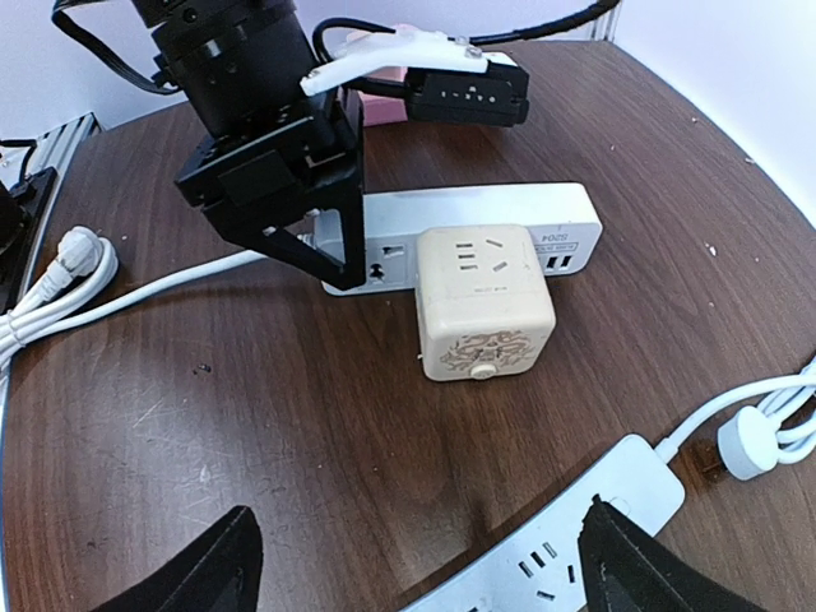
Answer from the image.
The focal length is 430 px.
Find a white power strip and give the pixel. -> (510, 211)
